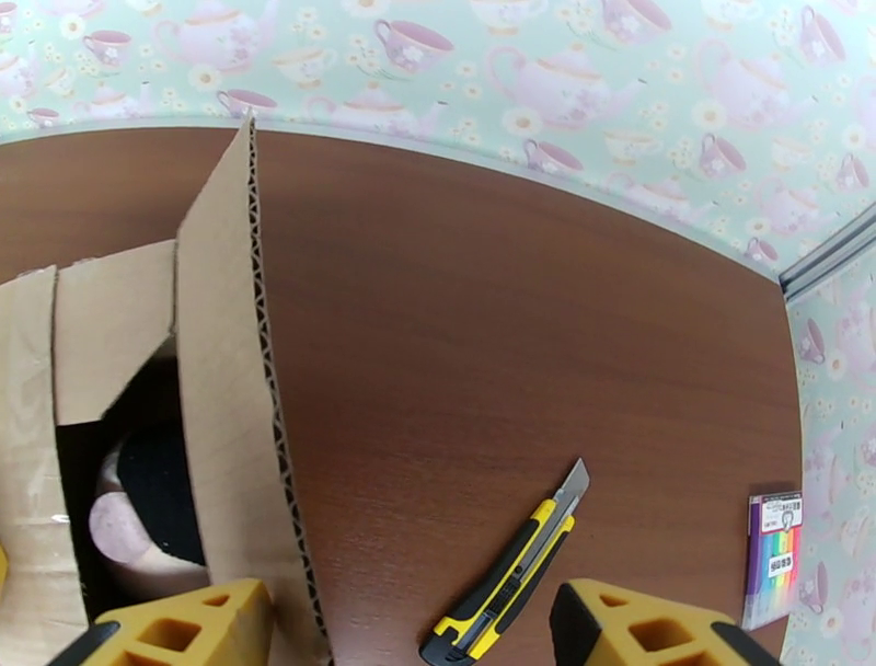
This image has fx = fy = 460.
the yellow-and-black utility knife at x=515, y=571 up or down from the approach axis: down
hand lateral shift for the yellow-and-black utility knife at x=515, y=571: right: 6.0 cm
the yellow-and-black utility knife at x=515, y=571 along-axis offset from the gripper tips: 13.2 cm
